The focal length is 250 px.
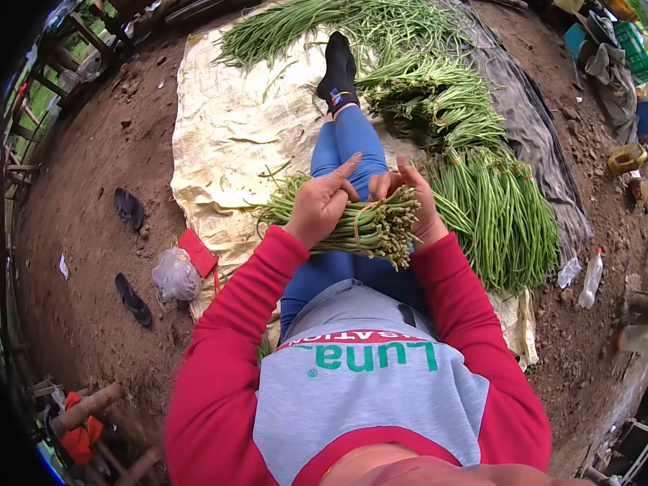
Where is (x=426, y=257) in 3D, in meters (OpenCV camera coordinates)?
(0.168, 0.025, 0.386)

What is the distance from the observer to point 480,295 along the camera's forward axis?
337 millimetres

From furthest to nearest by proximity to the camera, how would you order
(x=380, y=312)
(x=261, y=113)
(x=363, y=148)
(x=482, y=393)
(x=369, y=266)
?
(x=261, y=113) → (x=363, y=148) → (x=369, y=266) → (x=380, y=312) → (x=482, y=393)

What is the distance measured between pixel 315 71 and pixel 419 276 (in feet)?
2.66

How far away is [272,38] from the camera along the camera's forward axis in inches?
29.22

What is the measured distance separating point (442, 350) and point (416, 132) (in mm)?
725

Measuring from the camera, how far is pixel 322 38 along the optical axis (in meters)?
0.75

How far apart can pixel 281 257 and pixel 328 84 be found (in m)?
0.57

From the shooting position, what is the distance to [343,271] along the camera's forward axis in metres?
0.53

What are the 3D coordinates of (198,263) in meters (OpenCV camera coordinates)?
(-0.433, 0.071, 0.775)

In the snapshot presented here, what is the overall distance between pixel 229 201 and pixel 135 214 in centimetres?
47.7

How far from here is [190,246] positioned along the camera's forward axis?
78.2 cm

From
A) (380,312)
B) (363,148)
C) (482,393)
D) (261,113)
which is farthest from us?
(261,113)

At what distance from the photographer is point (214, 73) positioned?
2.630 ft

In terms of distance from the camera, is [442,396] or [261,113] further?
[261,113]

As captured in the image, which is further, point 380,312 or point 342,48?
point 342,48

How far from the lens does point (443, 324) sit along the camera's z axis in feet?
1.21

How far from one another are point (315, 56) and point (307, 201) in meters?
0.78

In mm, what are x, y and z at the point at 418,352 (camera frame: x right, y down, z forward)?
(107, 131, 258)

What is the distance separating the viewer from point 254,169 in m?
0.80

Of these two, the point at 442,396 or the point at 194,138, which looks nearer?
the point at 442,396

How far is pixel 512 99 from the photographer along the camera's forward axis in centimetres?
71.6

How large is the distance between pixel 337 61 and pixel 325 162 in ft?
1.15
